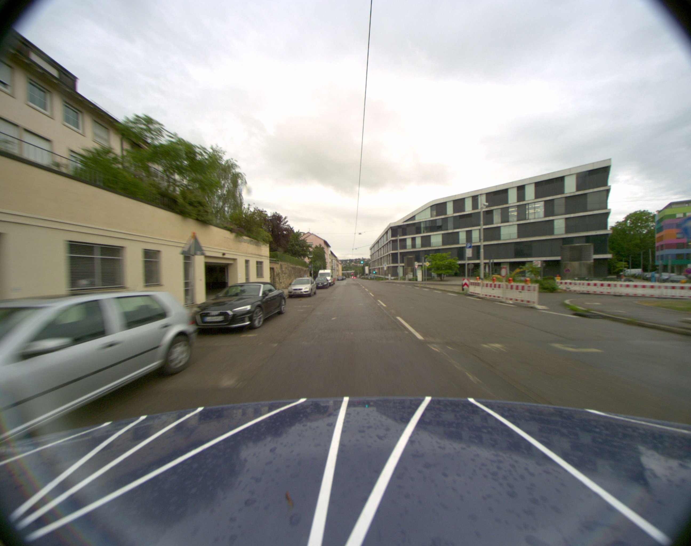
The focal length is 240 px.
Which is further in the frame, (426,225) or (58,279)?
(426,225)

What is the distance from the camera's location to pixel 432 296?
22088 mm

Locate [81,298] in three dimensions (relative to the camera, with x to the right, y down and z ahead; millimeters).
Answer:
(-7477, 628, 6829)

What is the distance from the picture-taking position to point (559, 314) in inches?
466

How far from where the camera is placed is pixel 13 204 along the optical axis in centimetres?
551

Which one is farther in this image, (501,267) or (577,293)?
(501,267)

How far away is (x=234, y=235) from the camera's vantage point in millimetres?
16094

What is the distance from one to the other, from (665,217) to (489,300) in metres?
108

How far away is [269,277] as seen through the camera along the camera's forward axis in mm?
22711

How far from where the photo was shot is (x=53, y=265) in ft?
20.6

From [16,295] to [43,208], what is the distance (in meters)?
2.20

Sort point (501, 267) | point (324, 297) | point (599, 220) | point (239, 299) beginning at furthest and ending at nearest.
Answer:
point (501, 267), point (599, 220), point (324, 297), point (239, 299)

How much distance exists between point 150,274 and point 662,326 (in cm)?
1811

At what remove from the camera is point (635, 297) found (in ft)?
62.6

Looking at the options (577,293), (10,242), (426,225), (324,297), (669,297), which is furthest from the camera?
(426,225)

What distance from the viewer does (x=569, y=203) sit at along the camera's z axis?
4176cm

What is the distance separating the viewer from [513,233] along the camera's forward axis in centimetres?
4752

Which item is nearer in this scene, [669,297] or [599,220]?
[669,297]

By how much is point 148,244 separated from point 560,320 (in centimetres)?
1668

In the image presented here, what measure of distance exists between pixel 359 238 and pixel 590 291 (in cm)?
2611

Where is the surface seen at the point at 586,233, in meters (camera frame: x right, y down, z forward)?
(39.88, -6.96, 40.31)

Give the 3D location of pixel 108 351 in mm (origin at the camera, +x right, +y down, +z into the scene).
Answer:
(-2939, 928, 2985)

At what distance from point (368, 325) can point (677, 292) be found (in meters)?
24.8
